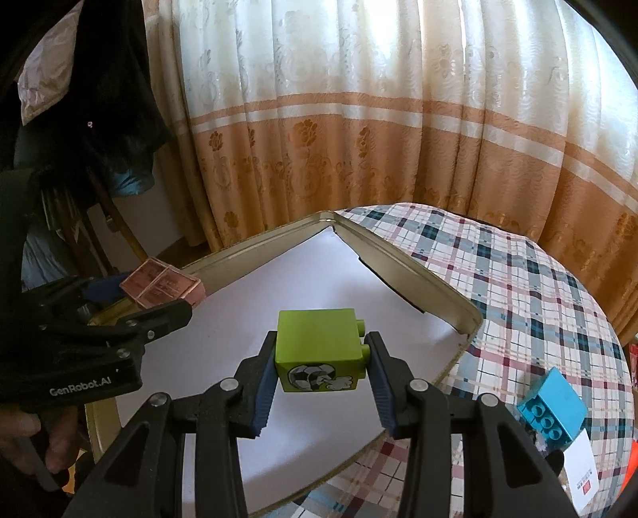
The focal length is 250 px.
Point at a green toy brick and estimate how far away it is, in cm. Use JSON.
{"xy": [319, 351], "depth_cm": 10.2}
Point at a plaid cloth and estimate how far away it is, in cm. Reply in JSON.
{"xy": [517, 288], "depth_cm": 22.5}
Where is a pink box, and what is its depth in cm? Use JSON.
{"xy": [156, 283], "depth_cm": 15.0}
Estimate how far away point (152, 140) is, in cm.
51.0
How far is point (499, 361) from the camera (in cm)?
16.8
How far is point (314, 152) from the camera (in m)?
0.631
